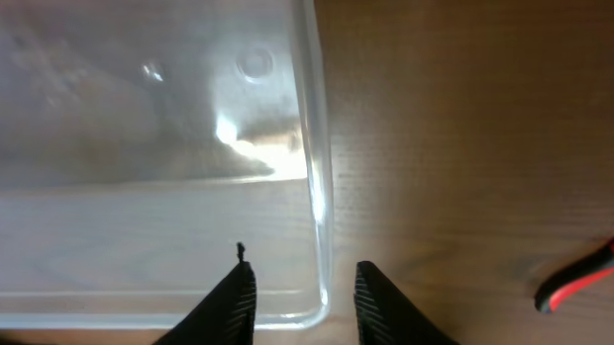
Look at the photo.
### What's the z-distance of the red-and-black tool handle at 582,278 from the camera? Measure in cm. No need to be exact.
It's about 24 cm away.

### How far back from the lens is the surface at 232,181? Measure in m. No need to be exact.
Roughly 0.23 m from the viewpoint.

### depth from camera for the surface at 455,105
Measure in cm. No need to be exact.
Somewhere near 18 cm.

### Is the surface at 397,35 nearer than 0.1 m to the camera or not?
nope

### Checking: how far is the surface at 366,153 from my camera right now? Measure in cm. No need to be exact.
About 21 cm from the camera.

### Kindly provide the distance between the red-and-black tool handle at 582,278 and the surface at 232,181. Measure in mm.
The distance is about 273 mm.

